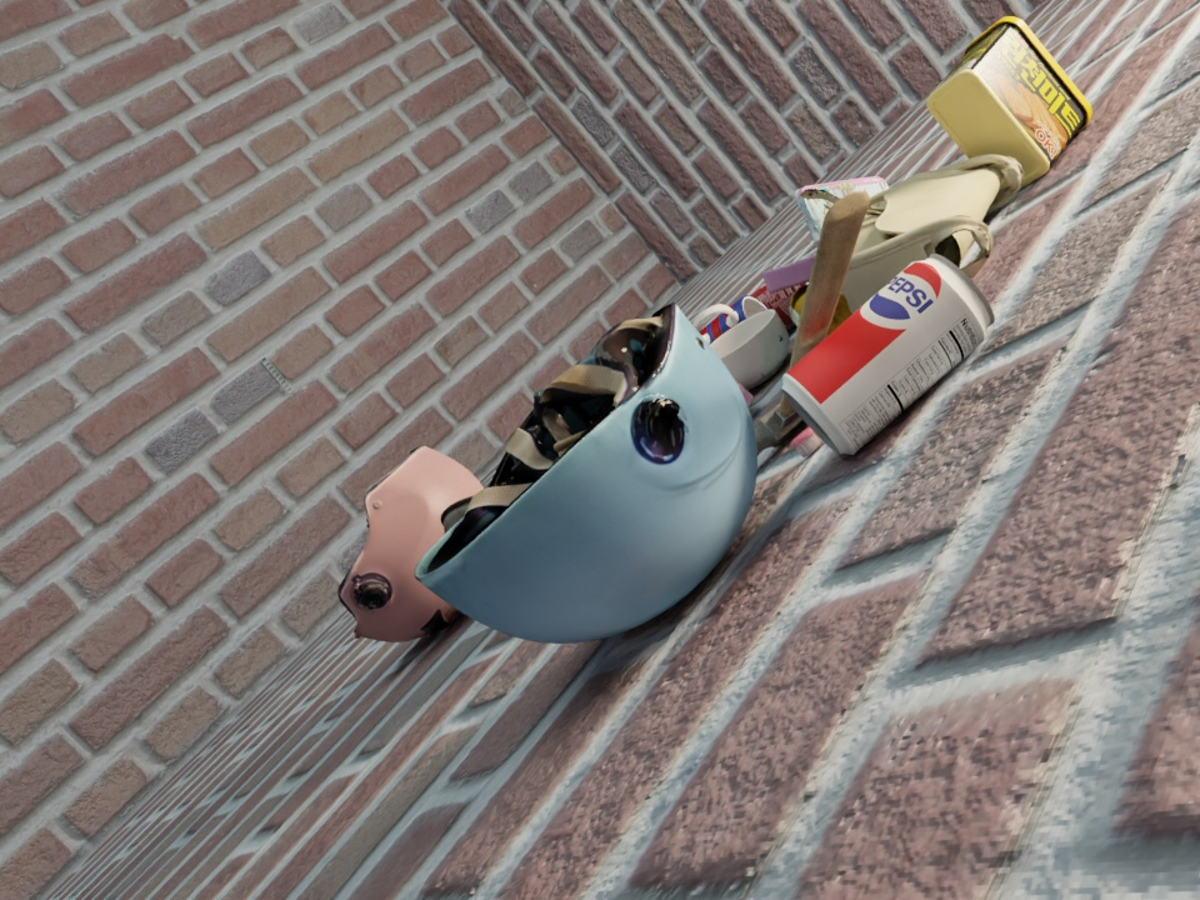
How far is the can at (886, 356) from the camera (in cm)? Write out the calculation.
Endpoints: (806, 424), (972, 281)
Physical size ~ 14.4 cm
Size in pixels = sqrt((972 - 806)**2 + (424 - 281)**2) = 219 px
Focal length ~ 1150 px
Distance = focal length * physical size / size in pixels = 1150 * 14.4 / 219 = 75.6 cm
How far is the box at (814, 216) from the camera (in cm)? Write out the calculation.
Endpoints: (870, 176), (769, 292)
Physical size ~ 16.4 cm
Size in pixels = sqrt((870 - 769)**2 + (292 - 176)**2) = 154 px
Distance = focal length * physical size / size in pixels = 1150 * 16.4 / 154 = 122.5 cm
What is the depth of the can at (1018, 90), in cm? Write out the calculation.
Endpoints: (966, 48), (1056, 158)
Physical size ~ 13.4 cm
Size in pixels = sqrt((1056 - 966)**2 + (158 - 48)**2) = 142 px
Distance = focal length * physical size / size in pixels = 1150 * 13.4 / 142 = 108.5 cm
